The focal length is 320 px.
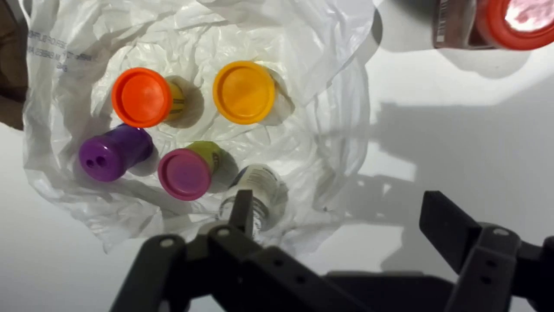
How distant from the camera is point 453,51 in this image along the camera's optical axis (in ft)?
0.87

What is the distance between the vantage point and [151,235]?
315 millimetres

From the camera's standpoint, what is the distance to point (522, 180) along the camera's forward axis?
29.3 cm

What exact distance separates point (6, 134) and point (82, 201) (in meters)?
0.18

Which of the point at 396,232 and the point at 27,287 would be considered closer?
the point at 396,232

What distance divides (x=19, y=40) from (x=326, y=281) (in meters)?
0.40

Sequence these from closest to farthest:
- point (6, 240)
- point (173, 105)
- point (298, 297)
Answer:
1. point (298, 297)
2. point (173, 105)
3. point (6, 240)

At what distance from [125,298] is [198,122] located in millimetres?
252

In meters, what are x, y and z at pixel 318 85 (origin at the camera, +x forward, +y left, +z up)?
(0.260, -0.033, 0.059)

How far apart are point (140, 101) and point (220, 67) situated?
78mm

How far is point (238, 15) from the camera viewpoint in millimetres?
254

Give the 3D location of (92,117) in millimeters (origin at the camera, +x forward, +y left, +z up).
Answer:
(321, 188, 41)

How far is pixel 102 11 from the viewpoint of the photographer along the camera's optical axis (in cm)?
27.4

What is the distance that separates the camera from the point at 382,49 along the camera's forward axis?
0.27 metres

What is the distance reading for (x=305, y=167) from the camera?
0.32 metres

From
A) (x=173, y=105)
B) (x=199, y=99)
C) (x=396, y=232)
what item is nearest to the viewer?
(x=173, y=105)

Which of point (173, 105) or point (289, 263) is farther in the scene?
point (173, 105)

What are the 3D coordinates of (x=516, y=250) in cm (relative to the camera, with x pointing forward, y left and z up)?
(10.6, -8.0, -3.1)

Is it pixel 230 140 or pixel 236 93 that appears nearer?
pixel 236 93

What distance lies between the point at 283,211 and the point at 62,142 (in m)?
0.22

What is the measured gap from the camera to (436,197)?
146 mm

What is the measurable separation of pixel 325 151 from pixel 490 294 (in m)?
0.21

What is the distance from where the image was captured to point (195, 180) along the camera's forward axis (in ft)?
0.97
